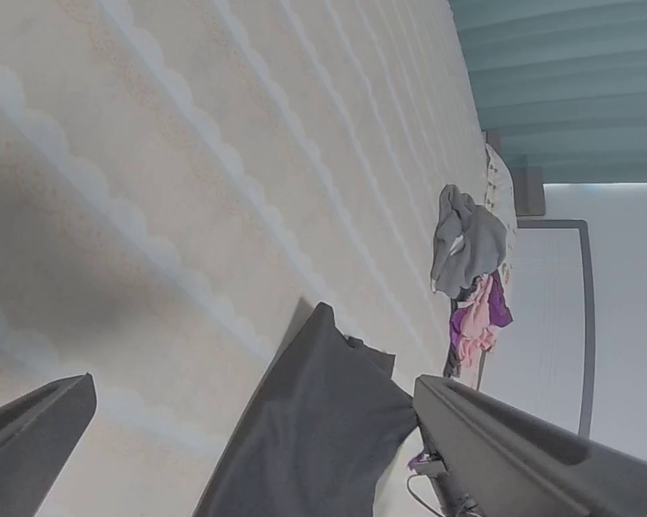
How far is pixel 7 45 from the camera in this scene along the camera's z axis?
0.092 m

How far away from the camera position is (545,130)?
1.586 metres

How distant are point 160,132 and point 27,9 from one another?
93 mm

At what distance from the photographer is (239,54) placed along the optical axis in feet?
0.695

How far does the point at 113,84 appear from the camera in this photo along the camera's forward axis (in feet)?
0.458

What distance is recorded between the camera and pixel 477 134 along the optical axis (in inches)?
50.22

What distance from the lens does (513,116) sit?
1608 mm

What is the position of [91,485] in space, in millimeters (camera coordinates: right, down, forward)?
(-116, 126, 143)

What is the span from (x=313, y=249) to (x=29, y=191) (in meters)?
0.224

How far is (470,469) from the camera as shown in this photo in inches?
3.00

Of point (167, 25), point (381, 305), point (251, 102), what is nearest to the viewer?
point (167, 25)

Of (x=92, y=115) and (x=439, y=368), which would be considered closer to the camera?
(x=92, y=115)

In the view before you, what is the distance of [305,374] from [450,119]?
0.755 meters

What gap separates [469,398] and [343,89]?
1.068 ft

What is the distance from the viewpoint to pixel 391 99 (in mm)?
453

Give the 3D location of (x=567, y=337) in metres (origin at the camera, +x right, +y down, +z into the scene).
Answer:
(0.976, 0.328, 1.272)

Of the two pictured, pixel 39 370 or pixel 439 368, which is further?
pixel 439 368

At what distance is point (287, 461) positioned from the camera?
10.87 inches

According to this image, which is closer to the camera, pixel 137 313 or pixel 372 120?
pixel 137 313

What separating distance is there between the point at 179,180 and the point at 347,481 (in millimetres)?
379

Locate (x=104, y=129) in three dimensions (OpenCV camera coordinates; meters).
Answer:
(-0.104, -0.061, 0.139)

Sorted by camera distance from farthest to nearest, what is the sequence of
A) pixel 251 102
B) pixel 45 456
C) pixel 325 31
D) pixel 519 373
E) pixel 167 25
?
pixel 519 373 > pixel 325 31 > pixel 251 102 > pixel 167 25 > pixel 45 456

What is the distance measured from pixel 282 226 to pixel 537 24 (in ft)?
5.304
